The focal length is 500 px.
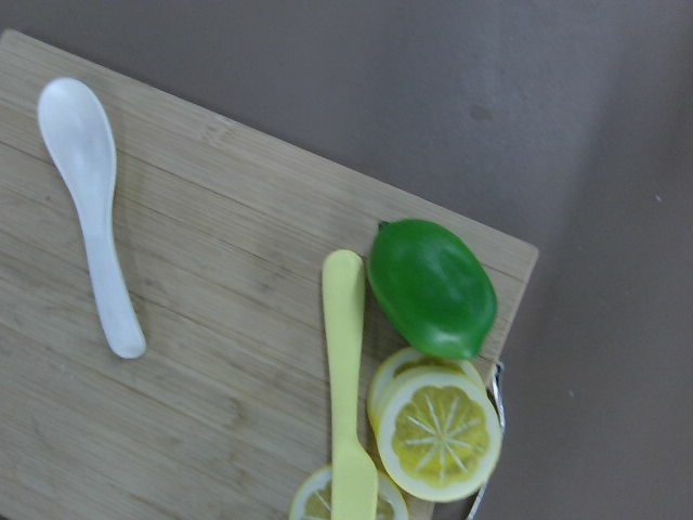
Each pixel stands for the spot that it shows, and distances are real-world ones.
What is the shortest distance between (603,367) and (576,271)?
0.176 feet

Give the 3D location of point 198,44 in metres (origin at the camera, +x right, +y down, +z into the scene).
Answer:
(-0.089, -0.127, 0.299)

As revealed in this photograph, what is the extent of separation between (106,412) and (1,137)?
16.9 centimetres

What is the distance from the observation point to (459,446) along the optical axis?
0.24 meters

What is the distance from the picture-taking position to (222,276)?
10.70 inches

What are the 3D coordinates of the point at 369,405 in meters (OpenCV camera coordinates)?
(0.011, 0.074, 0.252)

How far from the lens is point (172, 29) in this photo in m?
0.30

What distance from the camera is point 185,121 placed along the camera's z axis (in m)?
0.28

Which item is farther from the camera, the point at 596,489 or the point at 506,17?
the point at 506,17

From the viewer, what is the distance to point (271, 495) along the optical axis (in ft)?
0.83

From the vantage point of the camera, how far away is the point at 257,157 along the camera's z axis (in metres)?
0.28

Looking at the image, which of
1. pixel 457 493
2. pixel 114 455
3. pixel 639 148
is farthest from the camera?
pixel 639 148

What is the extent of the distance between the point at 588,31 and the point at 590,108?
4.8cm

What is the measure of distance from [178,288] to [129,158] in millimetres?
80

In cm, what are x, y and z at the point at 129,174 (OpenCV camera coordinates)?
(-12.3, -4.7, 28.2)

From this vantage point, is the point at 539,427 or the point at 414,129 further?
the point at 414,129

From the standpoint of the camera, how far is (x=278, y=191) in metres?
0.28

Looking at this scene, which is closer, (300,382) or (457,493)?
(457,493)

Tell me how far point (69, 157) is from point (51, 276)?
66 mm

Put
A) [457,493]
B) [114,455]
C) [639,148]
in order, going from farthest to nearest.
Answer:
[639,148] > [114,455] > [457,493]

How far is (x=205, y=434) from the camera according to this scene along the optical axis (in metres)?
0.26

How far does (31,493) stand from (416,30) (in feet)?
1.09

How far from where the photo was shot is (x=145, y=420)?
10.34 inches
